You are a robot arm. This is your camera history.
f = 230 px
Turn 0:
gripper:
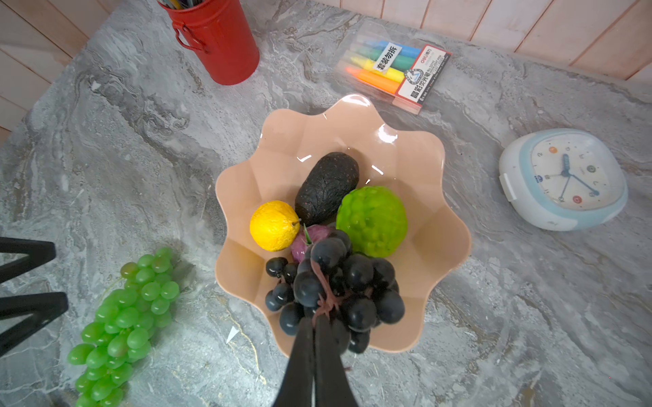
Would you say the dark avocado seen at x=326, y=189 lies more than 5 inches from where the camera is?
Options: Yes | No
Yes
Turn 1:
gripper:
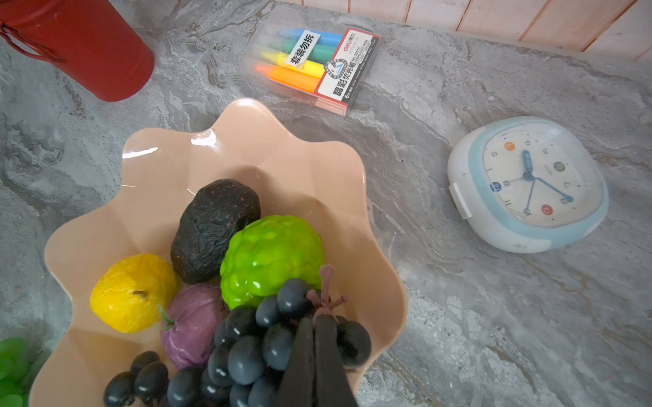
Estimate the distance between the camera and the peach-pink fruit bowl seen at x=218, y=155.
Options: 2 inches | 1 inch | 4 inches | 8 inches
8 inches
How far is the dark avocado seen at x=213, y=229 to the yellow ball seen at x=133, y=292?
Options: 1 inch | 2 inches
2 inches
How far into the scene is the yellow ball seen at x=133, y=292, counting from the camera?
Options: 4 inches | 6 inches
6 inches
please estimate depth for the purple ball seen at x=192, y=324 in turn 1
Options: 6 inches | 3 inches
6 inches
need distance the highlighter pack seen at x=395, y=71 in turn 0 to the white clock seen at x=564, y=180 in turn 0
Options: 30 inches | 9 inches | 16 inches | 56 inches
9 inches
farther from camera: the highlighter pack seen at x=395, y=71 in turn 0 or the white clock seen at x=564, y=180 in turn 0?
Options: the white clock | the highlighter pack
the highlighter pack
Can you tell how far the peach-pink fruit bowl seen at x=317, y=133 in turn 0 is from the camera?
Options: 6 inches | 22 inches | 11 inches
11 inches
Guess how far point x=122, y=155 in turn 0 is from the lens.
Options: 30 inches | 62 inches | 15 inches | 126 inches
15 inches
